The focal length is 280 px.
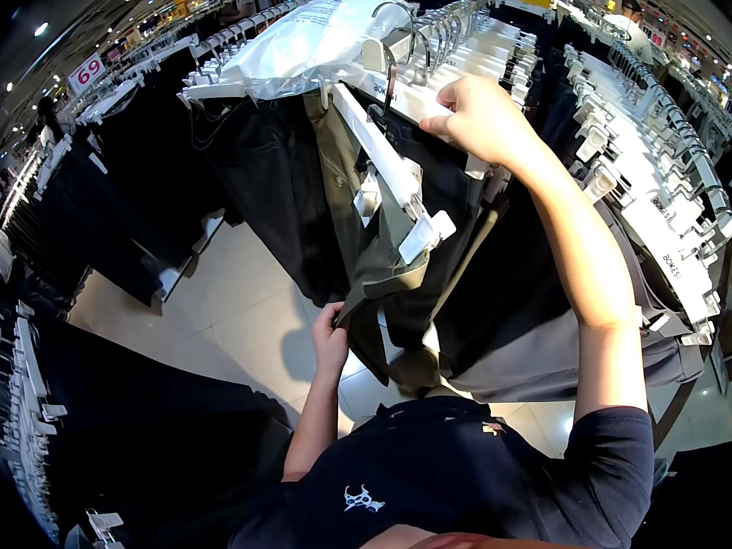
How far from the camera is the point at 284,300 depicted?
5.035 feet

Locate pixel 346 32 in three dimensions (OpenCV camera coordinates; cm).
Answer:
(-2.8, -29.2, 24.7)

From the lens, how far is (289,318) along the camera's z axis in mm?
1493

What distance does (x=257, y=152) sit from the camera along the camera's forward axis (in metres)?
0.525

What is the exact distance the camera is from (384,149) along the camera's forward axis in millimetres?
264

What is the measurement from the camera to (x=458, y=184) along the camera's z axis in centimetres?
26.8

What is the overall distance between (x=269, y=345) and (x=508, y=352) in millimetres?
1255

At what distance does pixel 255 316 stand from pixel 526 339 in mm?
1420

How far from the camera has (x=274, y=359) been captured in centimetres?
143.7

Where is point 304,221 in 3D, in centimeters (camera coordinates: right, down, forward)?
(-16.8, -14.3, 75.0)

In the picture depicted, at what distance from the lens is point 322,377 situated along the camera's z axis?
41.4cm

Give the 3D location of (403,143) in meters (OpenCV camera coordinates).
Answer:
(0.043, -0.154, 0.303)

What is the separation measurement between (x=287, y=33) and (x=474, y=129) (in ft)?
0.932

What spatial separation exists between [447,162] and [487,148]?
0.252 feet

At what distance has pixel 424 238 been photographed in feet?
0.805

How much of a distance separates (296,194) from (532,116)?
55.9 centimetres

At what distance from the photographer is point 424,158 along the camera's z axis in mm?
296

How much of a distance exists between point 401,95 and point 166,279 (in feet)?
6.532
